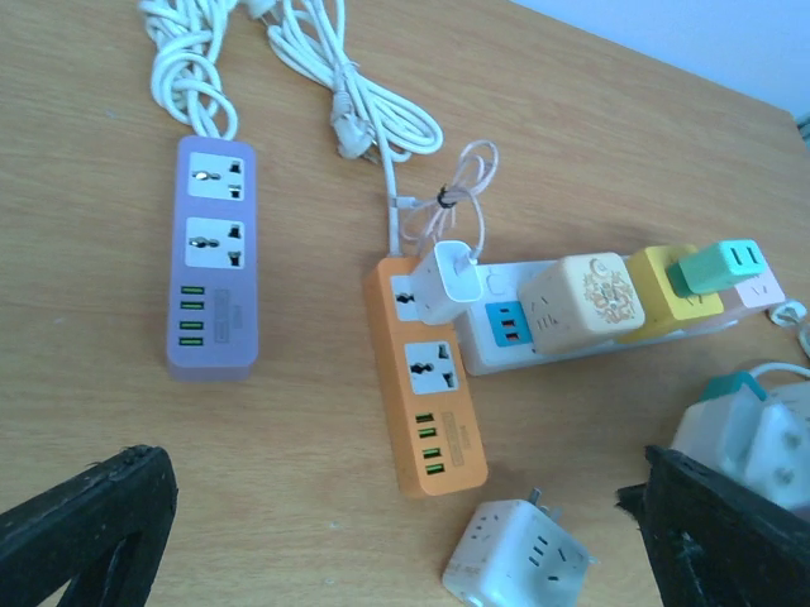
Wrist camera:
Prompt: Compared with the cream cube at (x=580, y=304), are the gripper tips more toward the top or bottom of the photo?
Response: The gripper tips are closer to the bottom edge than the cream cube at (x=580, y=304).

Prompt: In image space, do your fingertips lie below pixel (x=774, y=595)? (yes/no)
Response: No.

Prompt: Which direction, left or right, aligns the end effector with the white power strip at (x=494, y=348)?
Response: For the white power strip at (x=494, y=348), it's right.

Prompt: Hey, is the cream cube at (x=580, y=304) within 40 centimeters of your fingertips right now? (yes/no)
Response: yes

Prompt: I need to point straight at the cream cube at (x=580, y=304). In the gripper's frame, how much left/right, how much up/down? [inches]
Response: The sideways and vertical offset from the gripper's axis to the cream cube at (x=580, y=304) is 4.4 inches right and 2.7 inches down.

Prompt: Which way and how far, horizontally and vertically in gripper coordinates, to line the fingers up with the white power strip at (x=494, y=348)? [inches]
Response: The sideways and vertical offset from the gripper's axis to the white power strip at (x=494, y=348) is 2.4 inches right and 4.4 inches down.

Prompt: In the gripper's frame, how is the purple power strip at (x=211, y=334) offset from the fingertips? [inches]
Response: Move 4.3 inches left, 2.6 inches down and 6.7 inches forward.

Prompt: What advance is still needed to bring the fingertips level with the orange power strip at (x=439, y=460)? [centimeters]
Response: 15.7 centimeters more.

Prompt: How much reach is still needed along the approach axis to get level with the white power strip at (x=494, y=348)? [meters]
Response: 0.229 meters in the pointing direction.

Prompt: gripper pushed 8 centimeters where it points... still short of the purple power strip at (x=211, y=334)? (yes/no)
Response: yes

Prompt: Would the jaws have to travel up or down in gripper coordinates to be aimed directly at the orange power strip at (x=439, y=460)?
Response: For pointing at the orange power strip at (x=439, y=460), the required vertical shift in the end effector's frame is down.

